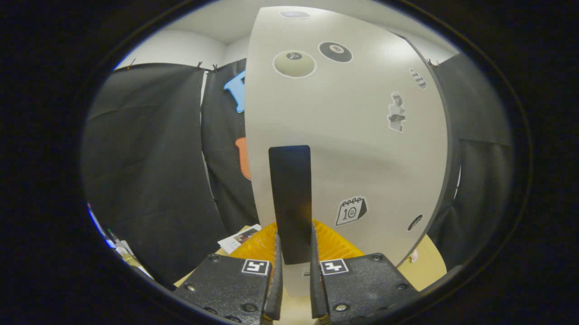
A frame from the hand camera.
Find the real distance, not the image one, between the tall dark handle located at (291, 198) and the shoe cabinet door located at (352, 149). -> about 0.107 metres
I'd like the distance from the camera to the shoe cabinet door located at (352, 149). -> about 0.172 metres
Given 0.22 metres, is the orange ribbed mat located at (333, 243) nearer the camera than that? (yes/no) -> yes
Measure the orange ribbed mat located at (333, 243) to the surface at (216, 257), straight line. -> about 0.090 metres
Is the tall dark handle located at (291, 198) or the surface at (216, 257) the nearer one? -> the surface at (216, 257)
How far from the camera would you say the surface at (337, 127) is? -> about 0.165 metres
